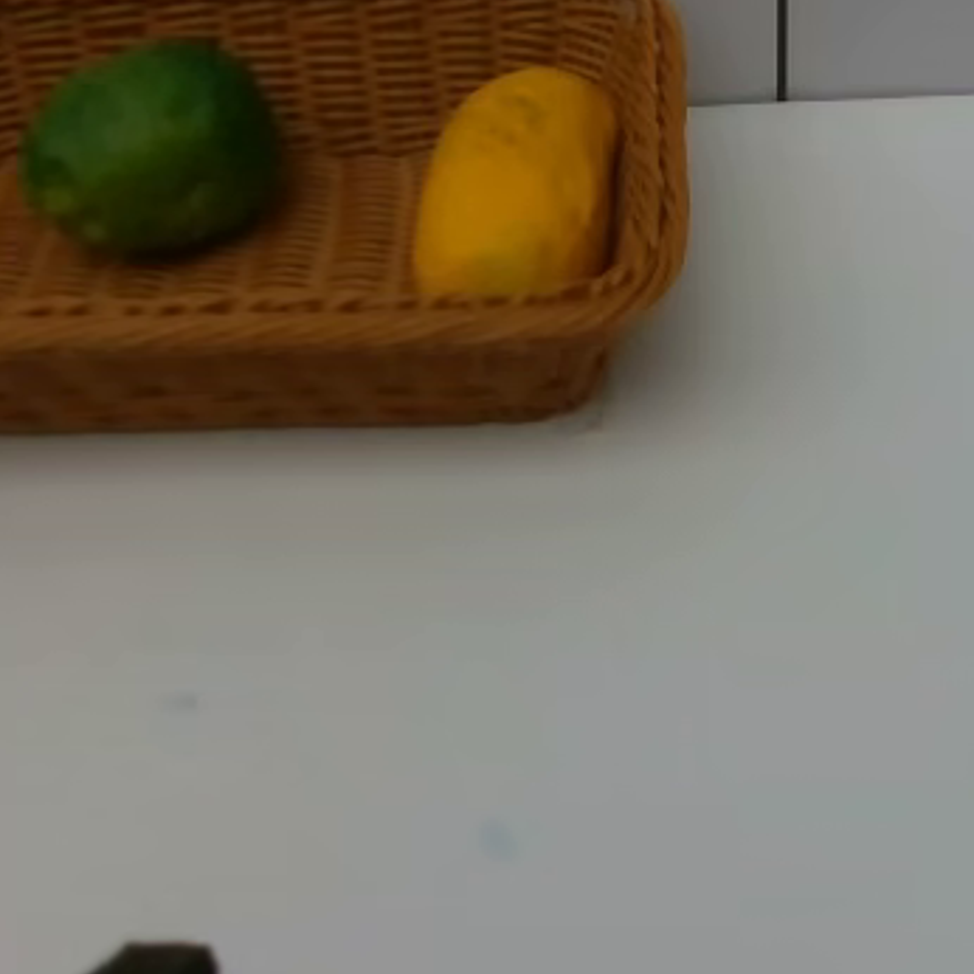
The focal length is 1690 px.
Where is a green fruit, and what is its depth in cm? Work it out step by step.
Location: (153, 150)
Edges: (26, 194), (272, 112)
Size in pixels = √((272 - 26)² + (194 - 112)²) = 259 px
True size ≈ 8.3 cm
Distance = focal length × true size / size in pixels = 1690 × 8.3 / 259 = 54.2 cm
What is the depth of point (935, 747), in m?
0.446
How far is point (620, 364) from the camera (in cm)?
55.5
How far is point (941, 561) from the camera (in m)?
0.492
